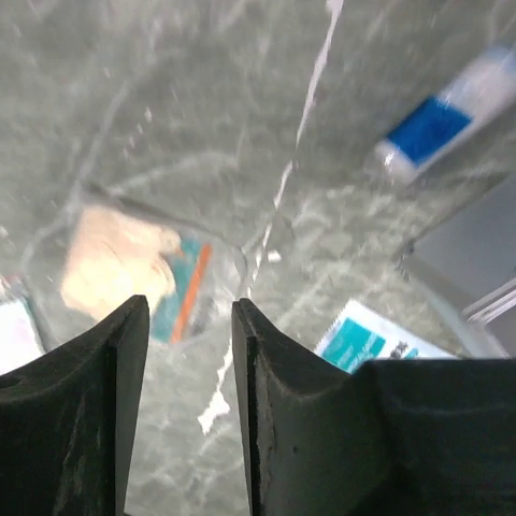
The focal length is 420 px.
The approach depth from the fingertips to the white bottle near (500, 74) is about 5.3 inches.
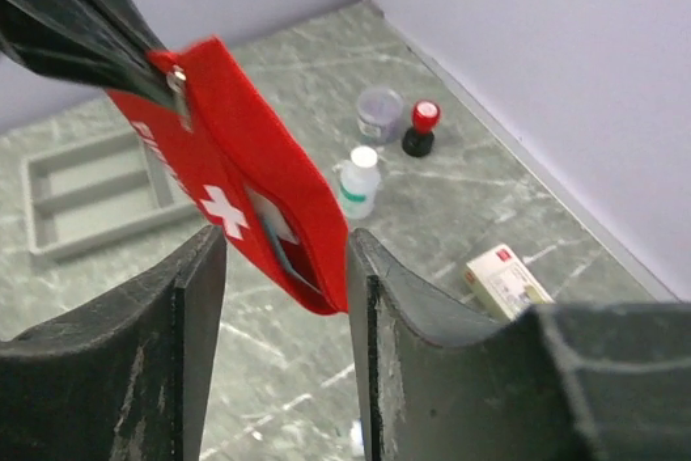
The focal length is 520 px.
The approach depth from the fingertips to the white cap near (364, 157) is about 11.4 inches.
